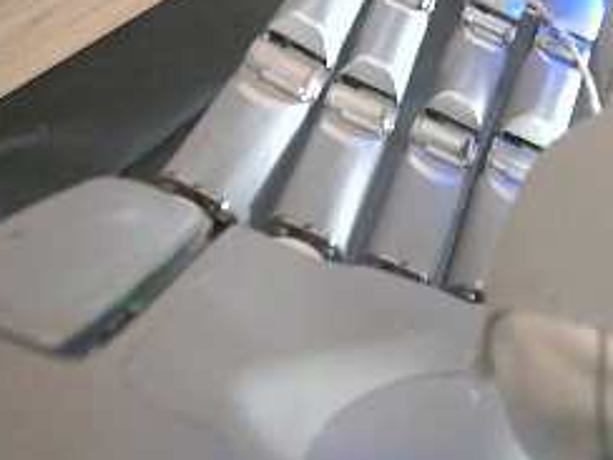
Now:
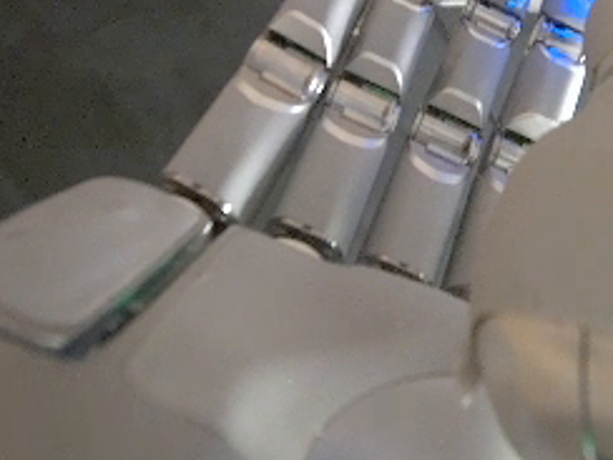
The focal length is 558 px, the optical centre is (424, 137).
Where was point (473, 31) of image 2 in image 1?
moved
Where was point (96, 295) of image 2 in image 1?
on the gripper
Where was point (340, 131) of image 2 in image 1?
moved
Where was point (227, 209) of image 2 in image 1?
on the gripper
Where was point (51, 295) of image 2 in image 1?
on the gripper
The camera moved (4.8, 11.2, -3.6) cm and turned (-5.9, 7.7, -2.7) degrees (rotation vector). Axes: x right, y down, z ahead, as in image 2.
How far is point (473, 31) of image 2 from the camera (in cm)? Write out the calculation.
In image 1: it moved, so can't triangulate
Depth by eye ≈ 11.7 cm
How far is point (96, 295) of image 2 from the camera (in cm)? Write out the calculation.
In image 1: it moves with the camera, so can't triangulate
Depth by eye ≈ 6.2 cm
